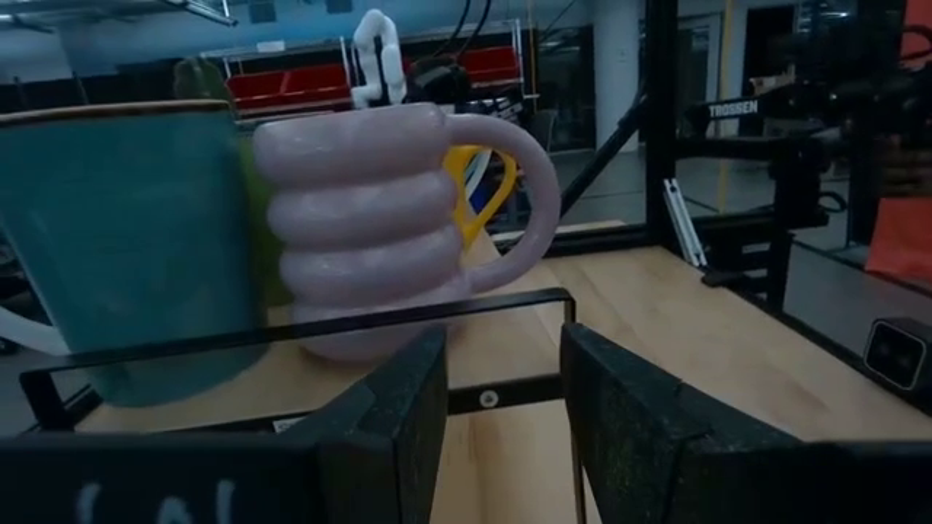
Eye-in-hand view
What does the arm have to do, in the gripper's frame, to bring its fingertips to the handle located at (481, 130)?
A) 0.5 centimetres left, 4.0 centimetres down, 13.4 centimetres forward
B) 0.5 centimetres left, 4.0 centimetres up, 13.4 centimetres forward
B
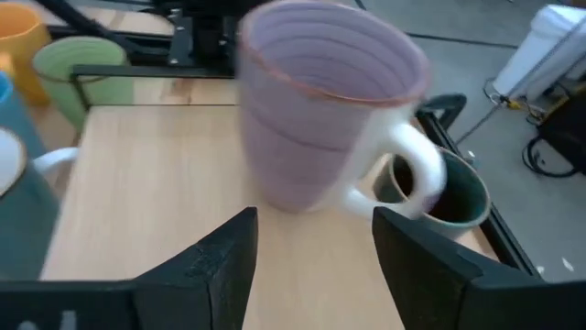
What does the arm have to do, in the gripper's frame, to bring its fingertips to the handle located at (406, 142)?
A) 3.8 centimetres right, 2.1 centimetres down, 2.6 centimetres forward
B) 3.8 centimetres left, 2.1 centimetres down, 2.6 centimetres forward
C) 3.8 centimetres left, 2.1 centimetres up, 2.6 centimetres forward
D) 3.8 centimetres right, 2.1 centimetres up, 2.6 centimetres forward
D
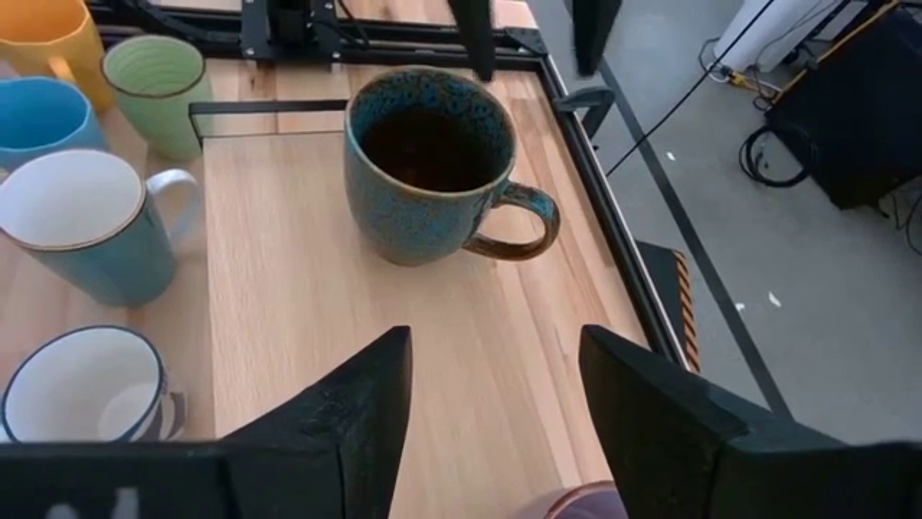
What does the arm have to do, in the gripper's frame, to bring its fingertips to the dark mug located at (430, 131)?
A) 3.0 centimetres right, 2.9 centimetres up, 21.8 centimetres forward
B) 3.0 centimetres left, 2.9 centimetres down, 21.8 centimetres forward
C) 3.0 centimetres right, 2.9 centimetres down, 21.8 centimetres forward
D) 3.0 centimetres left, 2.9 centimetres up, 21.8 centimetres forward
D
